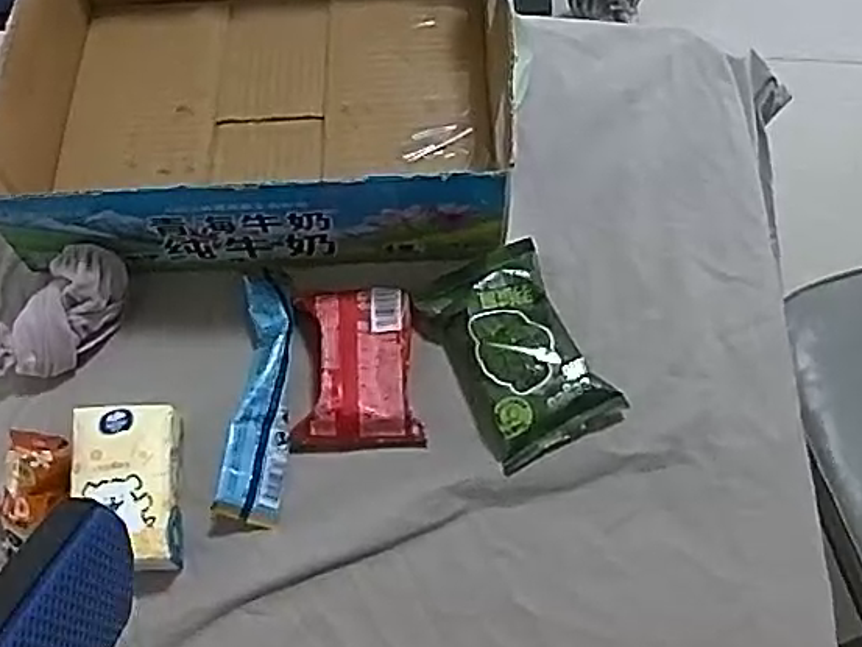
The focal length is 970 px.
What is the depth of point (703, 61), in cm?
71.8
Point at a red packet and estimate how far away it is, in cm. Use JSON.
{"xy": [357, 362], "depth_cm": 54.8}
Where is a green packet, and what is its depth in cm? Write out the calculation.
Pixel: (524, 346)
Edges: (465, 272), (568, 443)
Span in pixels = √((568 − 465)² + (443 − 272)²) = 200 px
Physical span ≈ 11.9 cm
Depth = focal length × physical span ÷ span in pixels = 970 × 11.9 ÷ 200 = 57.7 cm
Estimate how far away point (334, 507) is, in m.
0.53
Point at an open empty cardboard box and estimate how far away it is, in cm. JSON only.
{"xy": [243, 74], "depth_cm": 67.2}
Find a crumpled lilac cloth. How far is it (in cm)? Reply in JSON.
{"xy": [53, 317], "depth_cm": 53.1}
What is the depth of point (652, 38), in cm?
72.5
